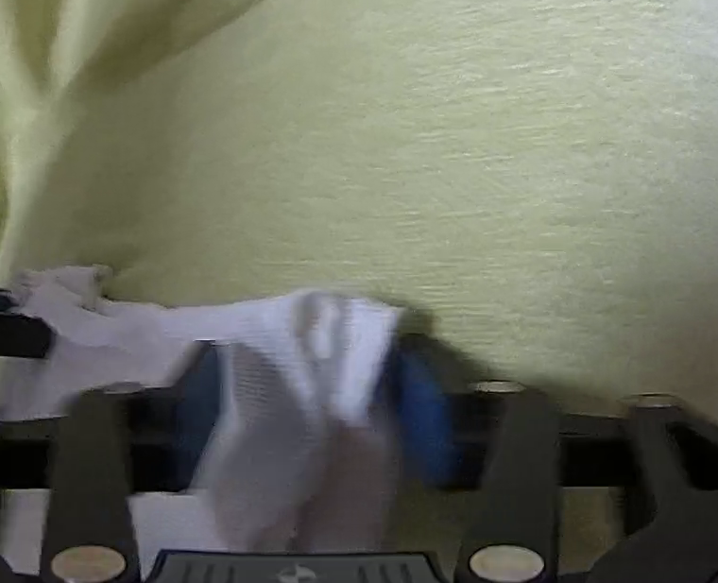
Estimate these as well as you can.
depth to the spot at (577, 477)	9 cm
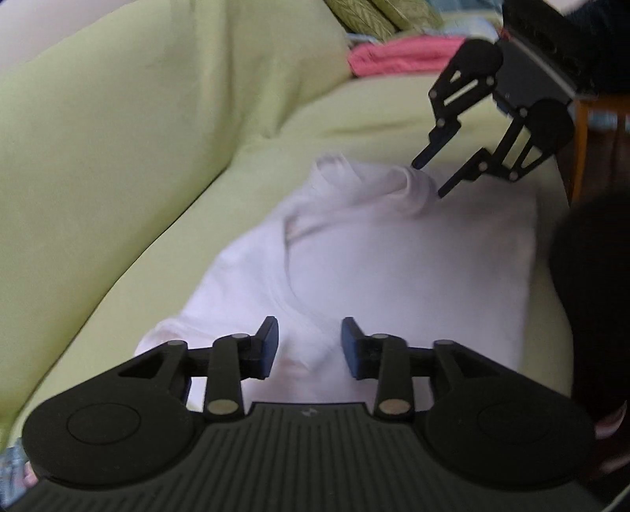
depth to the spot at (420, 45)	63 cm
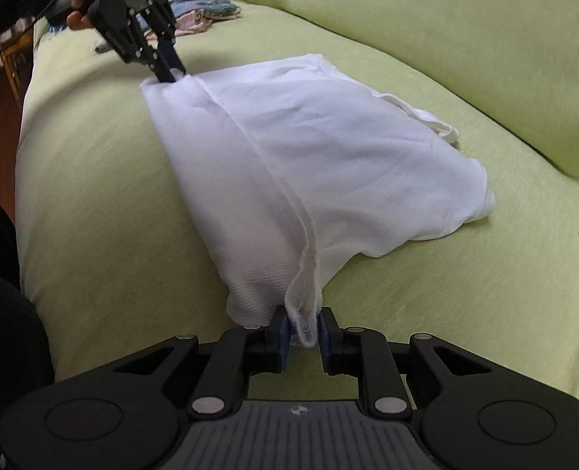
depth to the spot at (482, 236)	21 cm
